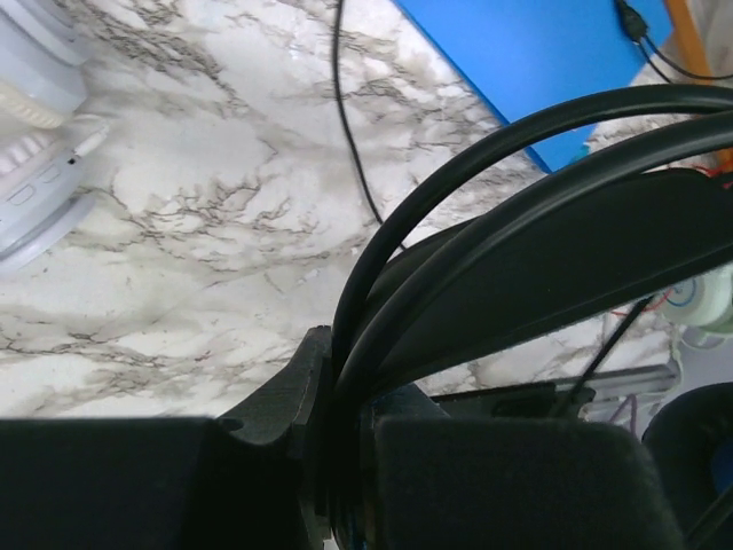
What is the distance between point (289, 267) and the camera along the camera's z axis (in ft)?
1.207

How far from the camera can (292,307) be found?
0.387 meters

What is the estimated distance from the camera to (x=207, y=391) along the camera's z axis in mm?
389

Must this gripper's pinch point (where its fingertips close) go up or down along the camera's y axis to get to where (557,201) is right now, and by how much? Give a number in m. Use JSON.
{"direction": "up", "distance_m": 0.033}

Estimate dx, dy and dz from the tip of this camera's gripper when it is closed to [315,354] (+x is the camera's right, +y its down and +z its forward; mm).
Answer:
(-7, 0, -37)

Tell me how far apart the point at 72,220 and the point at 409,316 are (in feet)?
0.735

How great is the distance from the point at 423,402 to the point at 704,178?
0.071 m

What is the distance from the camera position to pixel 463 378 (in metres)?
0.533

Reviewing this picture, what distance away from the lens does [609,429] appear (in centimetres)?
3.4

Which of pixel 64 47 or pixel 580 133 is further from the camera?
pixel 580 133

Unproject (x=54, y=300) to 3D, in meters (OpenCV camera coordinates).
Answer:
(-0.216, 0.014, 0.303)

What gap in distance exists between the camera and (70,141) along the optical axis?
0.772 feet

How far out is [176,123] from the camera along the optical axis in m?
0.286

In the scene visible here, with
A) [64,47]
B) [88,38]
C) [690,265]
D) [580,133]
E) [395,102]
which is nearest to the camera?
[690,265]

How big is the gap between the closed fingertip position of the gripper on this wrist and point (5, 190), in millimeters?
181

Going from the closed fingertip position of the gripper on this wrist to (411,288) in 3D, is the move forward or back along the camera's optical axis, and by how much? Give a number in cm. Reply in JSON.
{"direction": "back", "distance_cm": 6.5}

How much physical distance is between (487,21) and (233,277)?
275mm

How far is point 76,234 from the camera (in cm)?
29.1

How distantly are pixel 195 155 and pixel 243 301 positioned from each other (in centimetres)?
12.1

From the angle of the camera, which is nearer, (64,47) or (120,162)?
(64,47)

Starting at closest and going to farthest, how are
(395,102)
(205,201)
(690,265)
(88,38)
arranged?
(690,265)
(88,38)
(205,201)
(395,102)

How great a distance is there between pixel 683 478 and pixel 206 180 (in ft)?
1.003

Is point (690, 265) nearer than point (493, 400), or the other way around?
point (690, 265)

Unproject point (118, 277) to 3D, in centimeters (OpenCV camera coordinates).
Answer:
(-17.8, -0.2, 31.4)

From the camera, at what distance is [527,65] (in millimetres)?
362

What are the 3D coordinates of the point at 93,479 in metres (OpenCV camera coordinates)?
(-0.020, 0.014, 0.032)

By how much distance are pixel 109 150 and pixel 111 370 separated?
16.8 cm
